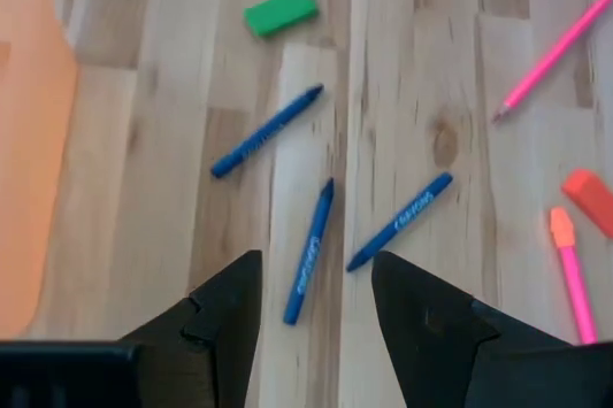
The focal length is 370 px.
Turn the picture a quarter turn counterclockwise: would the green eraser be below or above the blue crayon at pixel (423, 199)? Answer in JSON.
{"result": "below"}

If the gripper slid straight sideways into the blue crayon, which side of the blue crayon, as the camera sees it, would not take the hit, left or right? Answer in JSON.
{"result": "right"}

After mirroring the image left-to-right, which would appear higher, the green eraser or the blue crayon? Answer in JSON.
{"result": "the green eraser"}

